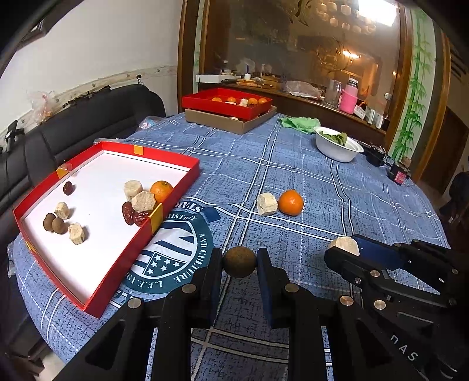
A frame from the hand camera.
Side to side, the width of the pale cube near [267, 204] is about 3 cm.
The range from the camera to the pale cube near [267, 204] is 22 cm.
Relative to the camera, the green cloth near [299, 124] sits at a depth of 54 cm.
